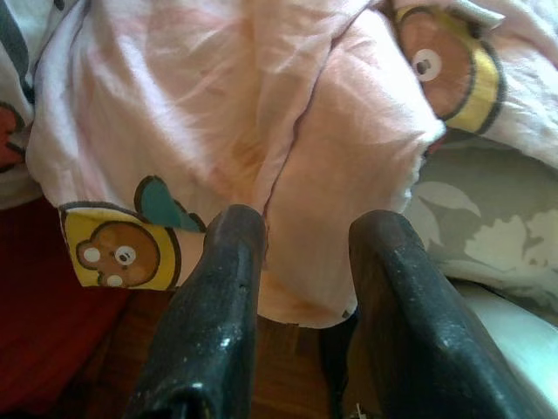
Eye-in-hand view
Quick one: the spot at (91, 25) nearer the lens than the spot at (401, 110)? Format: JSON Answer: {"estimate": false}
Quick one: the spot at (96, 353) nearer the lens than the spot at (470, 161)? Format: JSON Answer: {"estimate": false}
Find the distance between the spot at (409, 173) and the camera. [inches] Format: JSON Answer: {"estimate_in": 4.5}
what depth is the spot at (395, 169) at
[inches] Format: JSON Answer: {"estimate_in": 4.6}
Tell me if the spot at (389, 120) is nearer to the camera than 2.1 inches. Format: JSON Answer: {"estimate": false}
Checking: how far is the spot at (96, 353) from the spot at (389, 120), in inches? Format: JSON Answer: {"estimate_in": 24.7}
